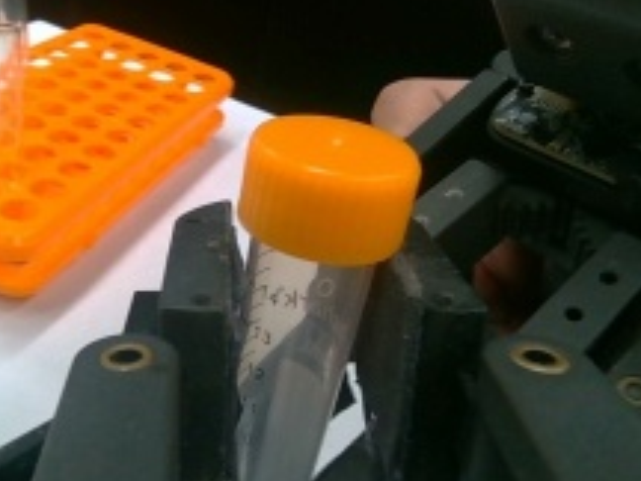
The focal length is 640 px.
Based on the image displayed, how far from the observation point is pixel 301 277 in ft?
0.278

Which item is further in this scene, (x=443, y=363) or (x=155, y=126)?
(x=155, y=126)

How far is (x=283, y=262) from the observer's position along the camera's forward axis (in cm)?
8.4

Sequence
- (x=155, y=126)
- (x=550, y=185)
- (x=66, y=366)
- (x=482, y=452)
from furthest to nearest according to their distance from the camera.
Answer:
(x=155, y=126) → (x=66, y=366) → (x=550, y=185) → (x=482, y=452)

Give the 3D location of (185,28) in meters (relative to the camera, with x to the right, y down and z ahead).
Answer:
(-0.260, -0.407, 1.212)

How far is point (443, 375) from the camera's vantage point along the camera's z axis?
3.16 inches

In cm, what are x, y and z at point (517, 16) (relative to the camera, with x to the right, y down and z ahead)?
(3.3, -3.9, 11.8)

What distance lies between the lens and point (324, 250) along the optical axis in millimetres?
83

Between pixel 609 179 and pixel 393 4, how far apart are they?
98.0 centimetres

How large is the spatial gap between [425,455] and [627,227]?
0.225ft

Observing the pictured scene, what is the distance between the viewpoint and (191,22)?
1.200 m

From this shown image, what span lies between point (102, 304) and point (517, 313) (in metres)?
0.205

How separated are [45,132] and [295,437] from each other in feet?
0.939

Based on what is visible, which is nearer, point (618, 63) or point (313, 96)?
point (618, 63)

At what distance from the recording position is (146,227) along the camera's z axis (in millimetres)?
364

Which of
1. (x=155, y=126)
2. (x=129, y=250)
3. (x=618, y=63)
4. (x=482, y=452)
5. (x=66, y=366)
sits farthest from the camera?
(x=155, y=126)

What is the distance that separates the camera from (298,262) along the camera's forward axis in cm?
8.4

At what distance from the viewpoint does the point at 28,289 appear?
0.279 meters

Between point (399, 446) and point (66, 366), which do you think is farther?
point (66, 366)

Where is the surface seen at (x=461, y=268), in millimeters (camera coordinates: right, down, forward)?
(29, 6, 143)

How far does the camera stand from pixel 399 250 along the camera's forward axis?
92mm

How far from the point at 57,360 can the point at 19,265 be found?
47 millimetres

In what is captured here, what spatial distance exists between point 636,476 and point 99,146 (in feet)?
1.040
